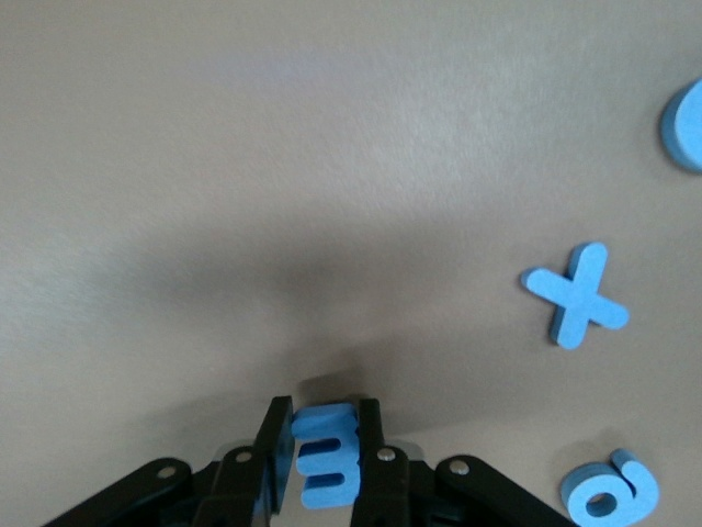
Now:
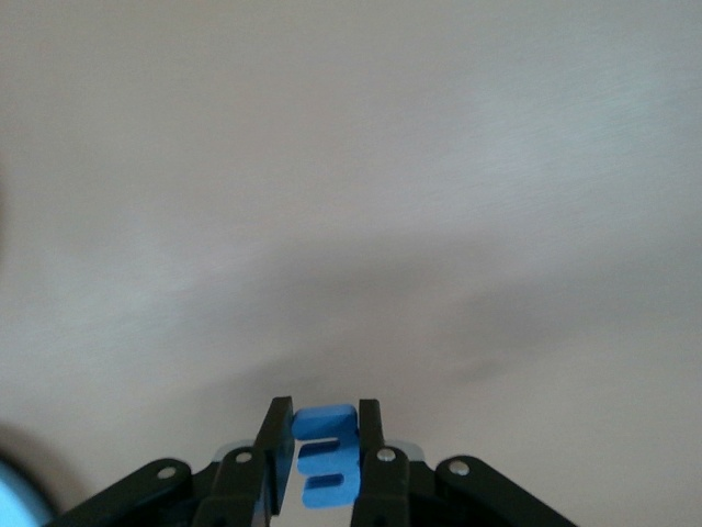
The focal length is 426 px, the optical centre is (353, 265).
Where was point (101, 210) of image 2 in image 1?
out of view
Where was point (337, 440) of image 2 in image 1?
moved
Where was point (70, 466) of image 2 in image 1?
out of view
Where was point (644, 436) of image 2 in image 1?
hidden
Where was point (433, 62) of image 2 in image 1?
out of view
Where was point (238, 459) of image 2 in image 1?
on the gripper
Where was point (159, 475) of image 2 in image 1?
on the gripper
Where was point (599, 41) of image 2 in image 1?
out of view
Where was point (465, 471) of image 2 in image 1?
on the gripper
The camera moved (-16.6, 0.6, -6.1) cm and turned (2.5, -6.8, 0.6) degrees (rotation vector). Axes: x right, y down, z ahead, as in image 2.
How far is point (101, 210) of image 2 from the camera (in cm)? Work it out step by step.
Match in image 1: out of view, so can't triangulate
Depth ~ 26.7 cm
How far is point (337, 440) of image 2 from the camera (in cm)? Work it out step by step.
Match in image 1: it moved, so can't triangulate
Depth ~ 15.3 cm
